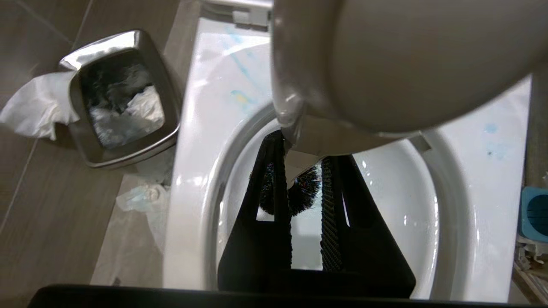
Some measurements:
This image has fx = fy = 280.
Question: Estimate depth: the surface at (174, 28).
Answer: 0.815 m

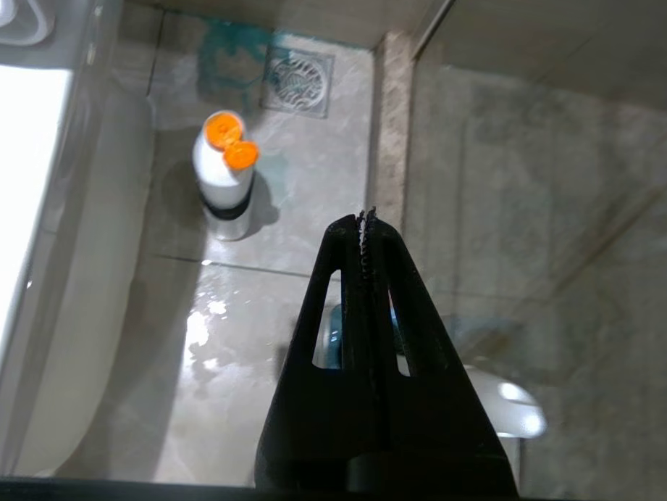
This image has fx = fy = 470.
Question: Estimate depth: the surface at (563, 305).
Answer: 0.688 m

